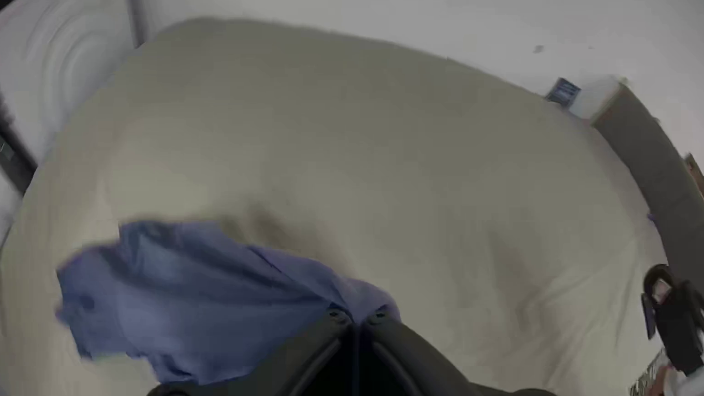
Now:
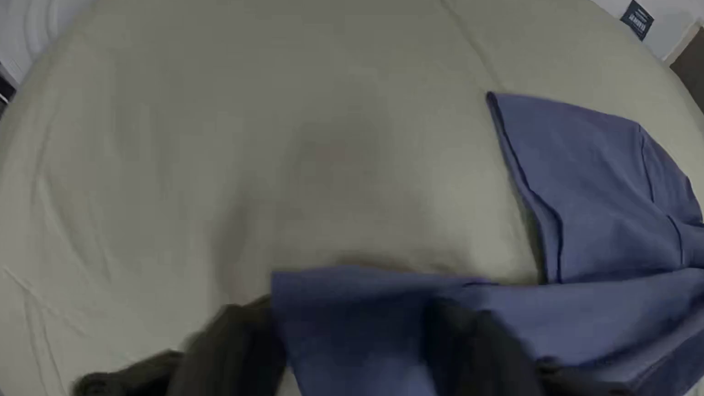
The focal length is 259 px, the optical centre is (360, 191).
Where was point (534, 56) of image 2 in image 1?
[469, 194]
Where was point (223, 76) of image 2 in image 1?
[319, 232]
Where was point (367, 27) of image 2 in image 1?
[384, 196]
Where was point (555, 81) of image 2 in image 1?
[480, 208]
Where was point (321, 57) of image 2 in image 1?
[368, 222]
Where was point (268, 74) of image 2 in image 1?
[345, 233]
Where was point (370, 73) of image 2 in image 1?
[393, 230]
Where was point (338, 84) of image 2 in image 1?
[381, 239]
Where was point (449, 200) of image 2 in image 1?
[432, 287]
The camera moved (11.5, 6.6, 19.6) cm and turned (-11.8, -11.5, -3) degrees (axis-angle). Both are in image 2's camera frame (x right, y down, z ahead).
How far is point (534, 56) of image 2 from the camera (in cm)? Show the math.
Same point in image 1: (469, 194)
Lens distortion: too large to triangulate
Depth by eye ≈ 20.1 cm
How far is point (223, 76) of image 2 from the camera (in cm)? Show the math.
Same point in image 1: (319, 232)
Lens distortion: too large to triangulate
Depth by eye ≈ 16.0 cm
